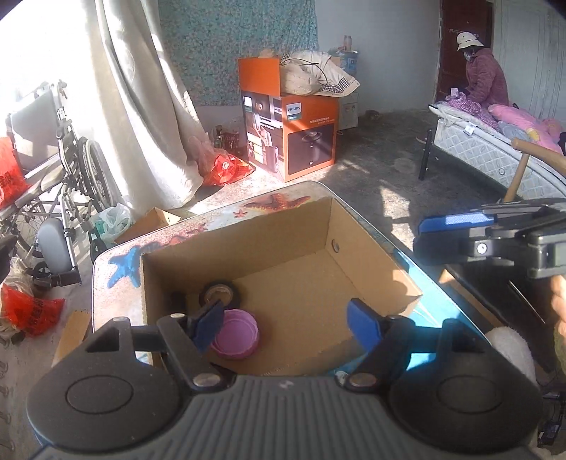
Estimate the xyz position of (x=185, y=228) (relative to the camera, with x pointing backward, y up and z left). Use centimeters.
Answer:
(-56.5, 2.5, 22.4)

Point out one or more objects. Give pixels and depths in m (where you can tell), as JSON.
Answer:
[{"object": "tabletop", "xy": [116, 283], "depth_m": 0.446}, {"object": "purple lid", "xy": [235, 333], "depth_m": 0.369}, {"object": "cardboard box", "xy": [371, 255], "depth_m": 0.357}, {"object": "tape roll", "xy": [220, 293]}]

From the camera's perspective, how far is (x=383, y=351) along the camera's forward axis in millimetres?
72

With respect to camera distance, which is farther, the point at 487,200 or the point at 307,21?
the point at 307,21

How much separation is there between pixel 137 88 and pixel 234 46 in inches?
40.95

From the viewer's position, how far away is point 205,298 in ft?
1.33

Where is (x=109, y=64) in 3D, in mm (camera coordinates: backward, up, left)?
(-746, 748, 749)

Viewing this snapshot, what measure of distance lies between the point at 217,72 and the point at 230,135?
0.52m

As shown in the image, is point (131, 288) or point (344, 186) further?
point (344, 186)

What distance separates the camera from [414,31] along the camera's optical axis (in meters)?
2.10

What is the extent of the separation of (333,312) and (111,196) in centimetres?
142.4

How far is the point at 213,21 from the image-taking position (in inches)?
52.20

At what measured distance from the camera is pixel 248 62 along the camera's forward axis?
1.29 m

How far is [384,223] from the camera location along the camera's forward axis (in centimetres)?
128.6

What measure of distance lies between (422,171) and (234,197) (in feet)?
4.05

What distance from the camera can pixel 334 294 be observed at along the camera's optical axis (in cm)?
42.4

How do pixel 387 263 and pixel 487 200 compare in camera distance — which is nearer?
pixel 387 263

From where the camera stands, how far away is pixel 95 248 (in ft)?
3.53
